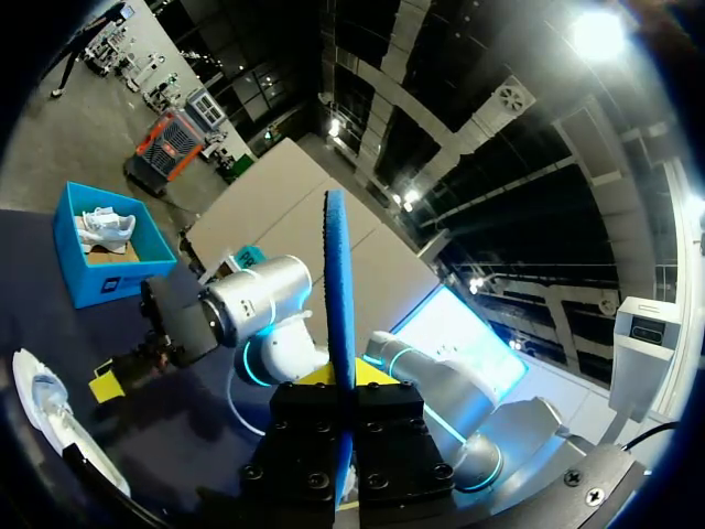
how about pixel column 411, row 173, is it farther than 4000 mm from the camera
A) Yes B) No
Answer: A
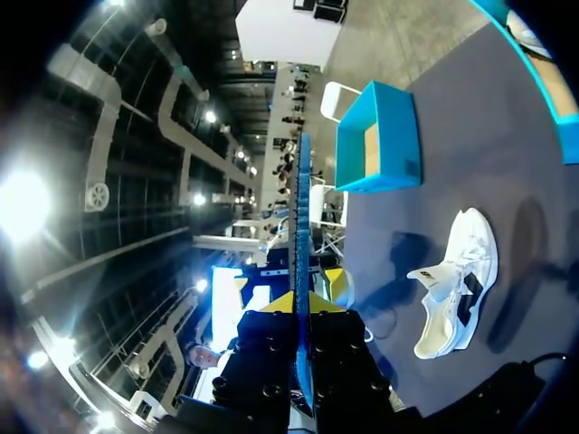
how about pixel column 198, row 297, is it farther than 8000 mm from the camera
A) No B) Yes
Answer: A
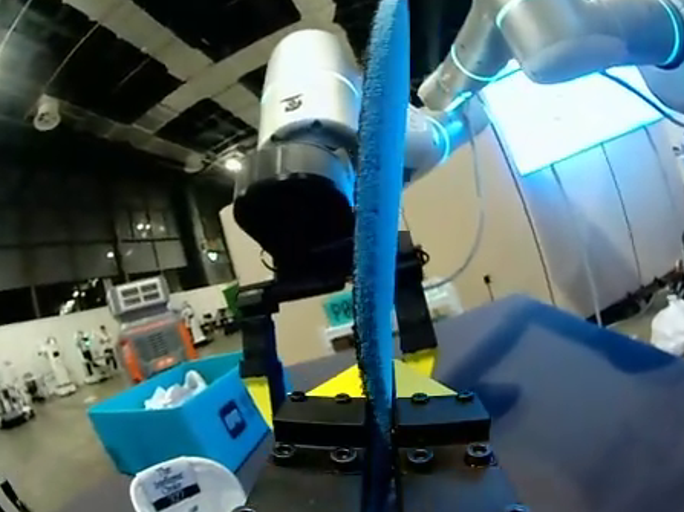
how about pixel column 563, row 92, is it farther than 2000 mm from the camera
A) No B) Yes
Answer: A
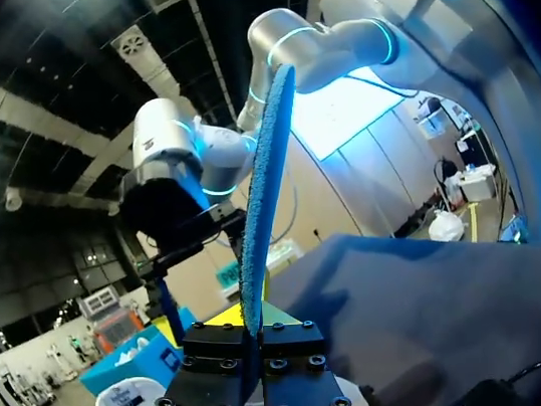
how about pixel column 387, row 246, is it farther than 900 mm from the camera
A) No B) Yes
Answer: A
